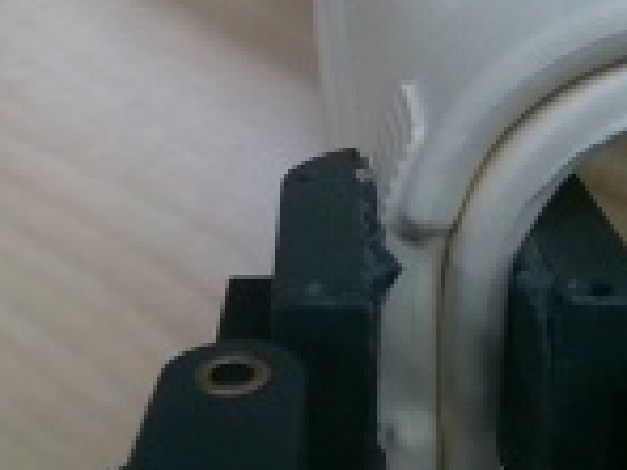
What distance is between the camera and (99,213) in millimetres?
242

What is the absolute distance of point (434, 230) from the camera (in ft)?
0.280

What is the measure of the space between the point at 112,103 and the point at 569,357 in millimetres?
196

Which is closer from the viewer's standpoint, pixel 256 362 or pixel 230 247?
pixel 256 362

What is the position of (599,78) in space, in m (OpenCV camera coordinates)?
(0.025, -0.014, 0.080)

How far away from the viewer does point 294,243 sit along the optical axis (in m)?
0.086

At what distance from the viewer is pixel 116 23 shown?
0.257 metres

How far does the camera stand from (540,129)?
0.267ft

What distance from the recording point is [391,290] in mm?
88

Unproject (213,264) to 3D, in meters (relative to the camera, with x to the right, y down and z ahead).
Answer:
(-0.025, 0.007, 0.236)

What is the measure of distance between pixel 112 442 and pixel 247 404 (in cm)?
16.7

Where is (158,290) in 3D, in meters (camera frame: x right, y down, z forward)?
(-0.039, 0.014, 0.235)

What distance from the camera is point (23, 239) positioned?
0.241 metres

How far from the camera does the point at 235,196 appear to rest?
241mm

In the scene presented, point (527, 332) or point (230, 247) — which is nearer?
point (527, 332)

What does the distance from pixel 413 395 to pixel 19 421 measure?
164mm

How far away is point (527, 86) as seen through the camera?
8.0cm

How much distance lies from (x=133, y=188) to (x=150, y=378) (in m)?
0.050

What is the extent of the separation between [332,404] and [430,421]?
0.048ft
